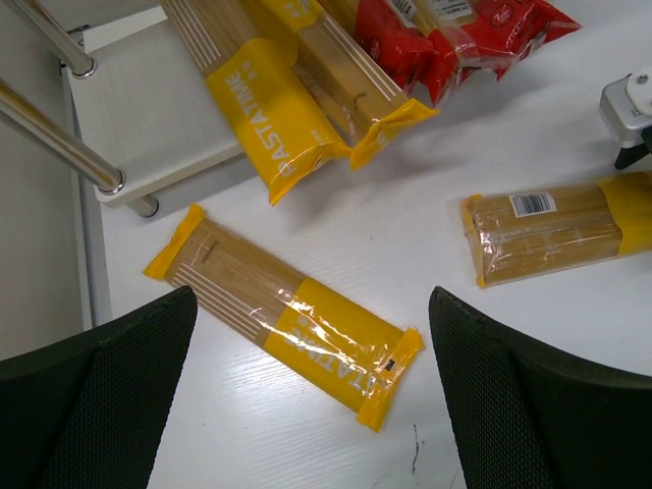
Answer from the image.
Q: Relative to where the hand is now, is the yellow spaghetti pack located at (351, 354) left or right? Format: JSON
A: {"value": "right"}
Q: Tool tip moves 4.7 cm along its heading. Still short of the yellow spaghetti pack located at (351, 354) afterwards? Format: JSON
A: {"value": true}
